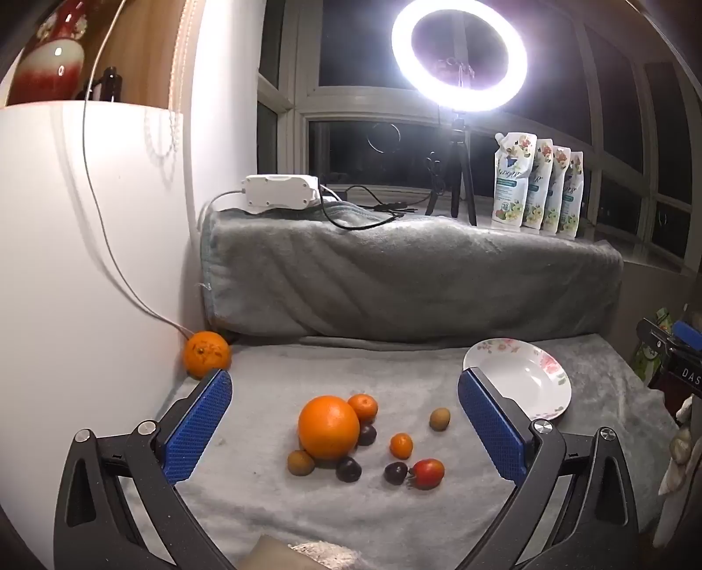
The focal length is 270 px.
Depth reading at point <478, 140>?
Roughly 95.9 cm from the viewpoint.
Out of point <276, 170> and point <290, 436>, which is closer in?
That's point <290, 436>.
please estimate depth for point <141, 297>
Approximately 26.9 cm.
